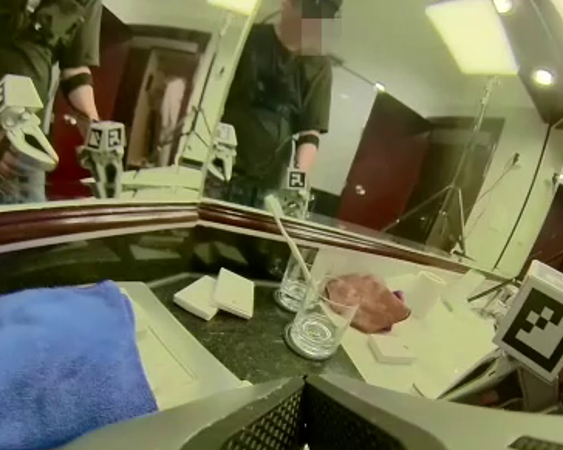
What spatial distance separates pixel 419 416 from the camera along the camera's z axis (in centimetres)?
5.1

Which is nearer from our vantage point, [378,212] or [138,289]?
[138,289]

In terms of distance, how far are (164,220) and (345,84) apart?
6.831 ft

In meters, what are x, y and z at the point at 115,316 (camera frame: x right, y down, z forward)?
(-0.145, 0.073, 0.169)

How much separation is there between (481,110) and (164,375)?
140.9 centimetres

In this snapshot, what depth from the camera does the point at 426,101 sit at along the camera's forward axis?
1886mm

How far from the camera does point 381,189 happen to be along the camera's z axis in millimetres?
2021

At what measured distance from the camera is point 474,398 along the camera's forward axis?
14.0 centimetres

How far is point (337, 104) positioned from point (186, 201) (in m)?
1.920

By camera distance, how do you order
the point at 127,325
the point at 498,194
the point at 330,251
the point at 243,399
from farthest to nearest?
the point at 498,194 → the point at 330,251 → the point at 127,325 → the point at 243,399

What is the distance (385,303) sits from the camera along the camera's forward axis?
0.406m

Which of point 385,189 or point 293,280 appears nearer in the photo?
point 293,280

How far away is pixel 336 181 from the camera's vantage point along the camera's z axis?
77.80 inches

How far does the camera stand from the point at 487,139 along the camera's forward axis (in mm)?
1388

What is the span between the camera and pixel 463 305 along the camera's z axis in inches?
25.81

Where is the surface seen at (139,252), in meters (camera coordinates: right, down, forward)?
(-0.197, 0.034, 0.300)

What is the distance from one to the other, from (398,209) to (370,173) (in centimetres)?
47.5

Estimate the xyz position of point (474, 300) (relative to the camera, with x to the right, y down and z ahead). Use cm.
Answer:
(74.8, 27.4, 70.1)

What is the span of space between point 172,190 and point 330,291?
32.9 cm

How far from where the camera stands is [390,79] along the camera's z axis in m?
1.818

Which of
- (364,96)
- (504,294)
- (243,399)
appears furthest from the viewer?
(364,96)

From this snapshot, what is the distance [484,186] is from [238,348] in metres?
1.931

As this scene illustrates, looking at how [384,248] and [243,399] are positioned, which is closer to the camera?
[243,399]
